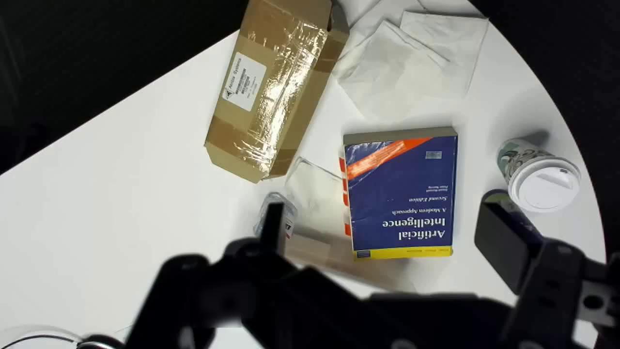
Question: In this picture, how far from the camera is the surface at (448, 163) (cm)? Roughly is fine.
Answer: Approximately 58 cm.

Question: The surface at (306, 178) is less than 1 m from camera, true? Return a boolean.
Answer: True

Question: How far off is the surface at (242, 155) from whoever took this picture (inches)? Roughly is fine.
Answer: Approximately 23 in.

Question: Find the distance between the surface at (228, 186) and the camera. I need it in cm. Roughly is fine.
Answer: Approximately 68 cm.

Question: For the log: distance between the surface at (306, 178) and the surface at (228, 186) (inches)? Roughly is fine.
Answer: Approximately 6 in.

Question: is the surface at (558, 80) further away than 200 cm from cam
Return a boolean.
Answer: False

